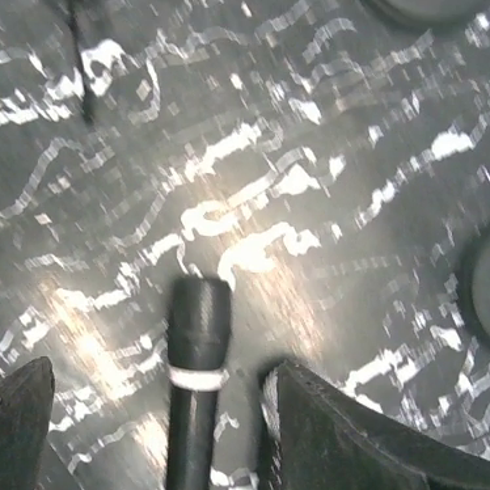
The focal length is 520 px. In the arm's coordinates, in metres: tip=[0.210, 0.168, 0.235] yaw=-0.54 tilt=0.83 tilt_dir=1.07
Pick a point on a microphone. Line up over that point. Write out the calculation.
Microphone: pixel (201, 305)
Where the gripper would land: (177, 324)
Error right in the picture ≈ 0.015 m
Error up in the picture ≈ 0.011 m
Picture right, in the arm's axes = (cos(yaw), sin(yaw)) = (cos(-0.54), sin(-0.54)) = (0.858, -0.514)
Picture up, in the arm's axes = (-sin(yaw), cos(yaw)) = (0.514, 0.858)
Move = error right × picture right + error up × picture up = 0.015 × (0.858, -0.514) + 0.011 × (0.514, 0.858) = (0.019, 0.002) m
New position = tip + move = (0.210, 0.168) + (0.019, 0.002) = (0.229, 0.170) m
Length of the move = √(0.019² + 0.002²) = 0.019 m
Lined up before the move (within 0.02 m)? 0.019 < 0.02, so yes
